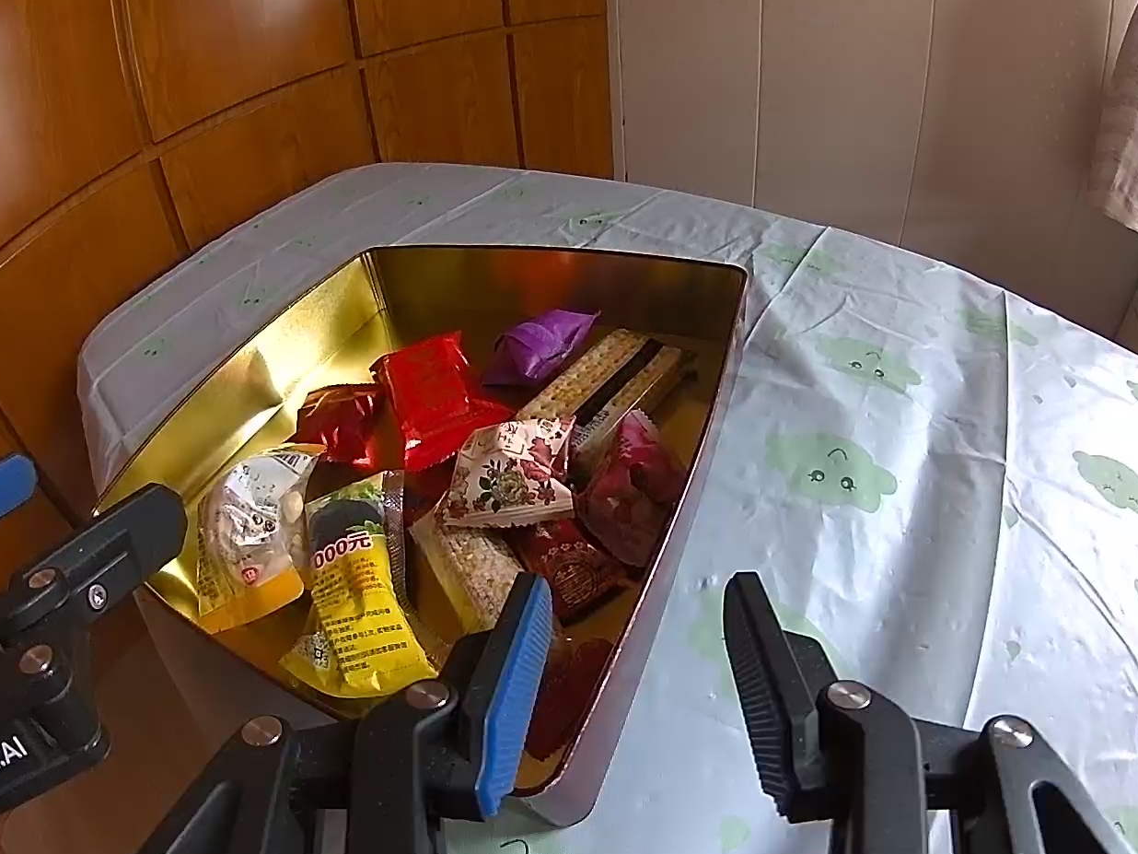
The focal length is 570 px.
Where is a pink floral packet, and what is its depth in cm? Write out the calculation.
Location: (507, 472)
Edge pixels: (453, 473), (563, 471)
Size in the image = √((563 − 453)² + (473 − 471)²) = 110 px
Actual size ≈ 4.2 cm
Depth = focal length × actual size / size in the image = 570 × 4.2 / 110 = 21.8 cm
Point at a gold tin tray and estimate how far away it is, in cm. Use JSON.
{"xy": [395, 297], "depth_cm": 37.9}
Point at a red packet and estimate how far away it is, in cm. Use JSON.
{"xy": [425, 380], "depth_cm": 28.7}
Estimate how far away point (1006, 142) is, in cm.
89.8
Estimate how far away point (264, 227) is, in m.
0.577
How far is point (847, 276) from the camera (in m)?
0.390
